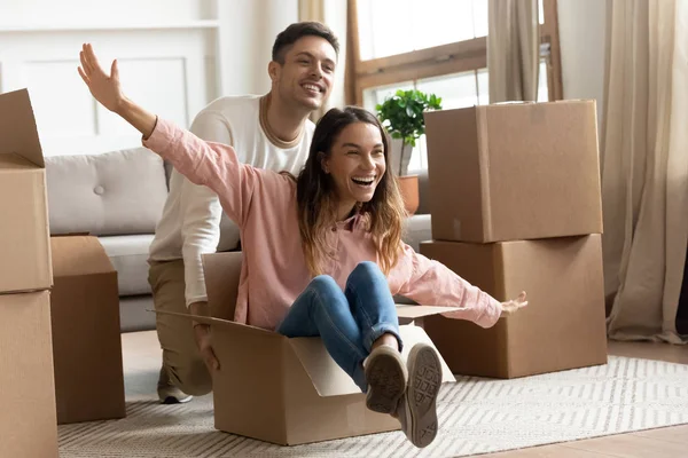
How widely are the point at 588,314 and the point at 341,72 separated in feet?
9.34

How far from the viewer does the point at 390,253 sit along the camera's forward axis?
2.27 metres

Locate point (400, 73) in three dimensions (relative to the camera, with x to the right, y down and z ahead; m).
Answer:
(0.27, -0.73, 5.10)

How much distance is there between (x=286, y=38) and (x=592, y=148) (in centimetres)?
90

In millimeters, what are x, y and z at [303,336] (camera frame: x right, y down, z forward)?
(-77, 203, 2037)

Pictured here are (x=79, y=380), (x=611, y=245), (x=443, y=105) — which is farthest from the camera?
(x=443, y=105)

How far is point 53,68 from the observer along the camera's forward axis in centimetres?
548

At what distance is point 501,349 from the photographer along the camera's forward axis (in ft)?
9.04

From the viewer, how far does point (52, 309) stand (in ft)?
7.89

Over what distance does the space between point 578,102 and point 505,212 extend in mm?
371

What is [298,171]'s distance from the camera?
8.38 feet

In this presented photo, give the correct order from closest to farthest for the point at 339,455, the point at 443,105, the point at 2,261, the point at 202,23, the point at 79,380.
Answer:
the point at 2,261 < the point at 339,455 < the point at 79,380 < the point at 443,105 < the point at 202,23

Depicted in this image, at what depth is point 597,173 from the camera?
2893 millimetres

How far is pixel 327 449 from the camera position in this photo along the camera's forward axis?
2025 millimetres

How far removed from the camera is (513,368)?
274 cm

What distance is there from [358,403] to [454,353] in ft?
2.72

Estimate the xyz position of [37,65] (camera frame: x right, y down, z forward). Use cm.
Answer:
(-155, -83, 545)

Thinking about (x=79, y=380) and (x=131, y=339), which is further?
(x=131, y=339)

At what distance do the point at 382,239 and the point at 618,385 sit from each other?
728mm

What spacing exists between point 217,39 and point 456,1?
61.6 inches

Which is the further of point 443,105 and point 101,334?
point 443,105

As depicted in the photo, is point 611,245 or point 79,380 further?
point 611,245

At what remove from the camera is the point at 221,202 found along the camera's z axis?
217 centimetres
